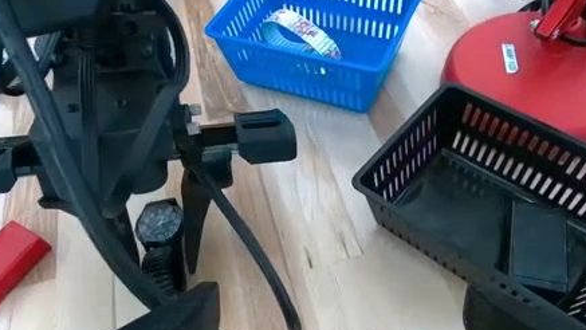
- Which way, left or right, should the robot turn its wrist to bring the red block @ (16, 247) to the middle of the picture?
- left
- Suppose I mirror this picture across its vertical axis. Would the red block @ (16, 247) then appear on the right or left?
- right
